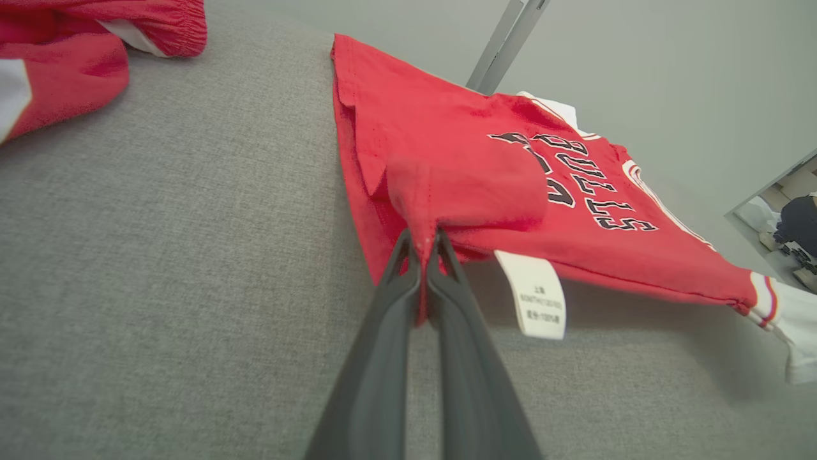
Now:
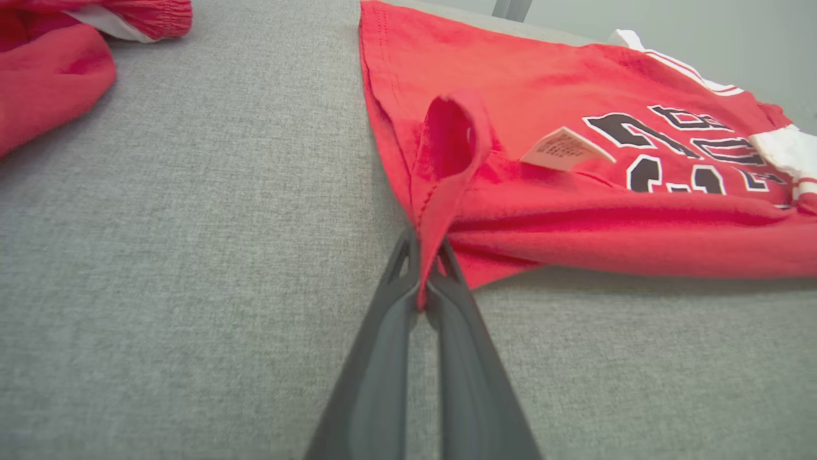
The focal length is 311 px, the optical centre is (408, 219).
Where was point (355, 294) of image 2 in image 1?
[304, 296]
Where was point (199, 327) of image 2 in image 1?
[171, 302]
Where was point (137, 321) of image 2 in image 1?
[119, 290]
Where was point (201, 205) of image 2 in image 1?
[188, 205]
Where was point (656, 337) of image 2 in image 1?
[538, 364]
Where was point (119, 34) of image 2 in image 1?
[138, 46]
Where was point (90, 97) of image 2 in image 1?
[106, 97]
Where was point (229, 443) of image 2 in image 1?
[180, 397]
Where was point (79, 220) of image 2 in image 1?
[80, 200]
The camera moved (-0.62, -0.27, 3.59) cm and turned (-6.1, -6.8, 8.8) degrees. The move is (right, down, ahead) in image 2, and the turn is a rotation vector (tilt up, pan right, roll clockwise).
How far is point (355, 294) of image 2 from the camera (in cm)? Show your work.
In image 1: (304, 296)
Lens distortion: small
Without the rotation = (304, 296) rotated by (6.1, 6.8, -8.8) degrees = (355, 271)
Shift in y = 271 - 294 = -23 px
Pixels from centre = 271 - 219 = 52 px
Depth = (focal length × move down - pixels from centre × move ahead) / shift = (311 × (-0.27) - 52 × 3.59) / (-23) = (-83.97 - 186.68) / (-23) = -270.65 / (-23) = 11.8 cm
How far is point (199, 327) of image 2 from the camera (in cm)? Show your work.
In image 1: (171, 302)
Lens distortion: small
Without the rotation = (171, 302) rotated by (6.1, 6.8, -8.8) degrees = (241, 292)
Shift in x = 241 - 199 = 42 px
Pixels from centre = 241 - 408 = -167 px
Depth = (focal length × move right - pixels from centre × move ahead) / shift = (311 × (-0.62) - (-167) × 3.59) / 42 = (-192.82 - (-599.53)) / 42 = 406.71 / 42 = 9.7 cm
